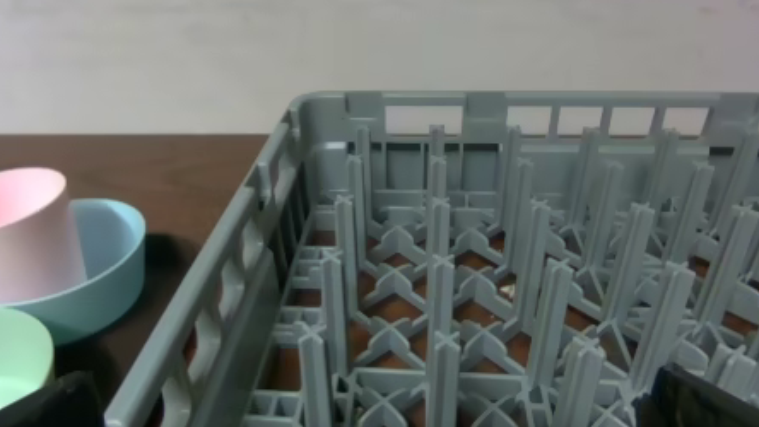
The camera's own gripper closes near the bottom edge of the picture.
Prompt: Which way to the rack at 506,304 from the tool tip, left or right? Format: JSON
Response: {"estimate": "right"}

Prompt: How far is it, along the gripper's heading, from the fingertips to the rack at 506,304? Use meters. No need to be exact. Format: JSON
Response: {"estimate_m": 0.22}

